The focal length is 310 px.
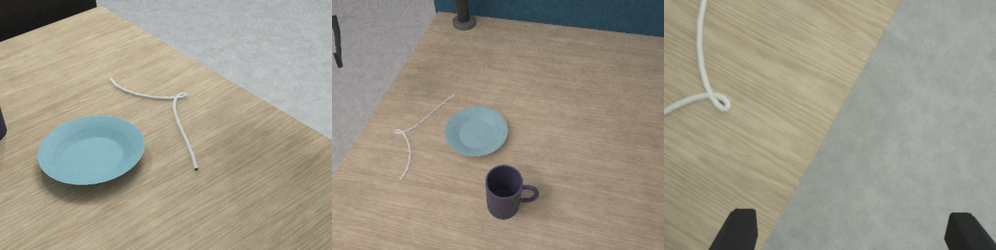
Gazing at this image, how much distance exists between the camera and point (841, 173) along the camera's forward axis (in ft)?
3.770

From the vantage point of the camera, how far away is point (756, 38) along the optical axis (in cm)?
29.9

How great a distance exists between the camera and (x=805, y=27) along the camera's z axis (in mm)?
301

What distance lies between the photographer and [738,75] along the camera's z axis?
0.976 feet

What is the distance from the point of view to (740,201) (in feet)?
0.965

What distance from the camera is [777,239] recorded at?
1133 mm

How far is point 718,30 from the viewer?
298 mm
